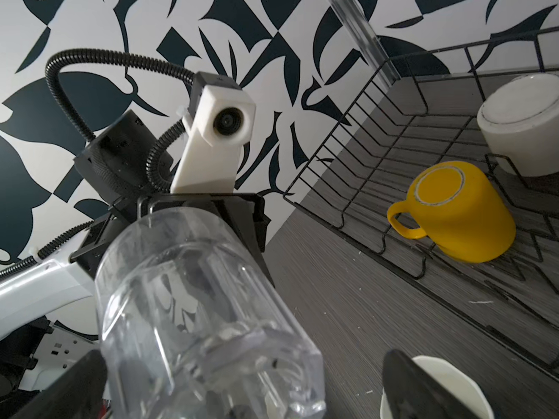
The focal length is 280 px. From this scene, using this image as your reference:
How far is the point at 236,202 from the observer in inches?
7.83

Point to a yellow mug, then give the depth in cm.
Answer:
[460,212], 31.6 cm

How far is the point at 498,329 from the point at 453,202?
0.473ft

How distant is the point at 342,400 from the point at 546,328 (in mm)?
243

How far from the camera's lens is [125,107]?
0.551m

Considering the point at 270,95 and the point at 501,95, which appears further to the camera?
the point at 270,95

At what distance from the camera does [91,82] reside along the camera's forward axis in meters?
0.515

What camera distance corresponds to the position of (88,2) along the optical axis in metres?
0.478

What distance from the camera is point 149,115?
1.881 ft

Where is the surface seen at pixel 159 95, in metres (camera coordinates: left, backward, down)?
(0.257, -0.569, -0.225)

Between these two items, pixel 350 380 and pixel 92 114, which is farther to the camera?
pixel 92 114

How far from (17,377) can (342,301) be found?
1.563ft

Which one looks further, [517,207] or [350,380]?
[350,380]

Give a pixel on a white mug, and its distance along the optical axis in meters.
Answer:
(535, 124), 0.325 meters

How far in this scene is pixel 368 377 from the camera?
406 millimetres

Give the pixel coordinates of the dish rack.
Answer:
(363, 120)

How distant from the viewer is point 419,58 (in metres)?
0.660

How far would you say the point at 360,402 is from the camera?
0.396m

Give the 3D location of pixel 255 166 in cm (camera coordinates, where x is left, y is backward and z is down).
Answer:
(6.5, -70.7, -10.0)

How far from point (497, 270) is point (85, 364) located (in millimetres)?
431
